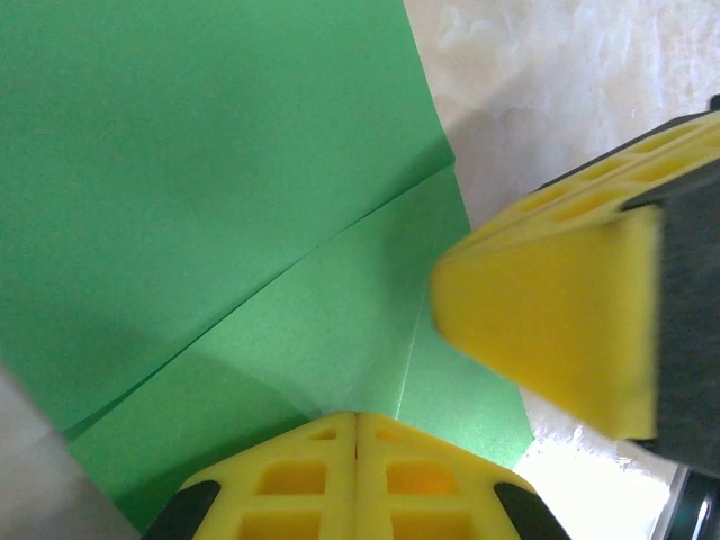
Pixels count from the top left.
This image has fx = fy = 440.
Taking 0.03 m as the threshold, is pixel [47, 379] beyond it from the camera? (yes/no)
yes
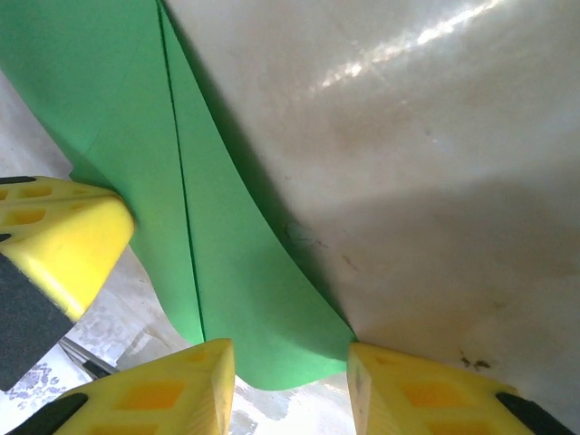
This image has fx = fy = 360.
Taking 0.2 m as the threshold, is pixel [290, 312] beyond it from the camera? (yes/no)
no
